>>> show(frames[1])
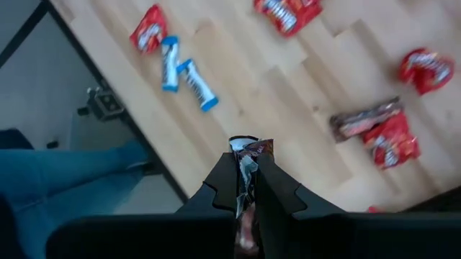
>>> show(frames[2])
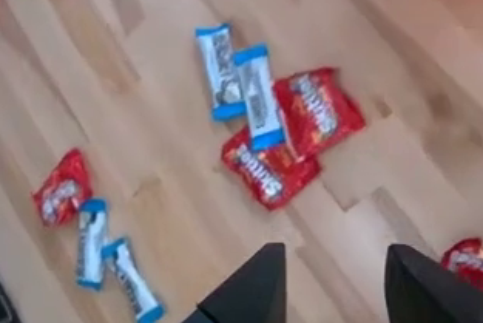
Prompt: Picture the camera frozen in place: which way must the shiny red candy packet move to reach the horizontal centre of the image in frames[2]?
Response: Right

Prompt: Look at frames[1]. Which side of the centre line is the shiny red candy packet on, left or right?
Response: Right

